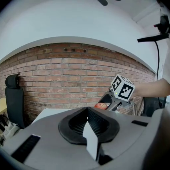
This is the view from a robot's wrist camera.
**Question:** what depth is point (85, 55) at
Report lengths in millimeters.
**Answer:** 477

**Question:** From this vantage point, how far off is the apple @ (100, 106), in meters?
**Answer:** 0.234

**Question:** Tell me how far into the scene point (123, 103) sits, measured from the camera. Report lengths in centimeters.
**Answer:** 16.2

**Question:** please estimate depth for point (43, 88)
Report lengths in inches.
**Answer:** 18.0

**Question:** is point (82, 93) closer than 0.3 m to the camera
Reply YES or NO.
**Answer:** NO

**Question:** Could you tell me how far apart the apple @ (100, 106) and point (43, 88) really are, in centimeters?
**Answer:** 56.8

